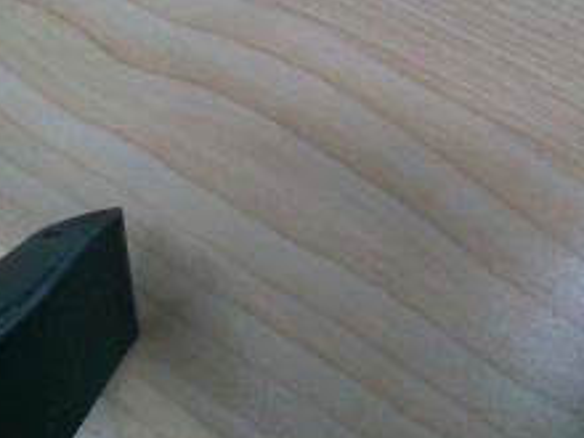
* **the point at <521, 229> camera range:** 12.8 cm
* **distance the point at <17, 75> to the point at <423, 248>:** 11.8 cm
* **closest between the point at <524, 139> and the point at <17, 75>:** the point at <524, 139>
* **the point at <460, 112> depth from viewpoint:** 14.3 cm
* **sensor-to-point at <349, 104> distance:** 14.6 cm
